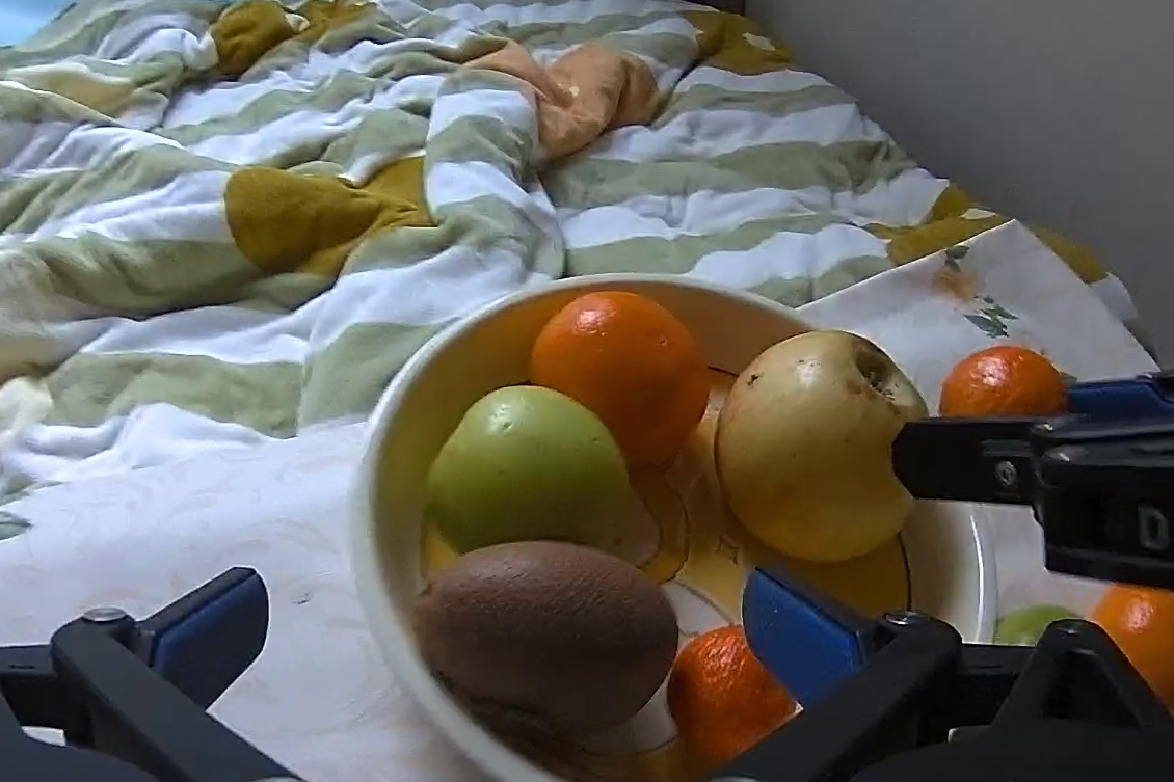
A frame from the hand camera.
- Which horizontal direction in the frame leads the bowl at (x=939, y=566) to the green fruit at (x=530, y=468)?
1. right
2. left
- 2
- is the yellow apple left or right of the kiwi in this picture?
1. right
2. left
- 1
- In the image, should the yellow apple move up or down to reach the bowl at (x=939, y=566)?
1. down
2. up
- 1
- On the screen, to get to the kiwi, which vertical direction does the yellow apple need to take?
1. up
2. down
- 2
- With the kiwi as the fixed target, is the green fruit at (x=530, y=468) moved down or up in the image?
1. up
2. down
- 2
